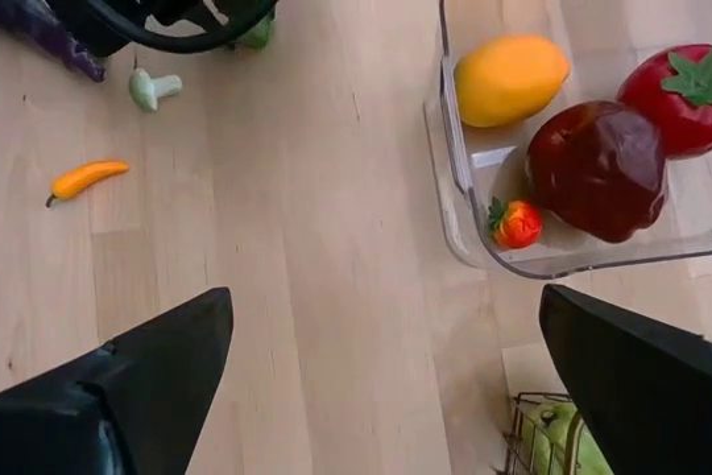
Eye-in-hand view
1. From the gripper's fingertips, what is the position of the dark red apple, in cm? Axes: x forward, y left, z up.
(13.0, -13.5, 5.9)
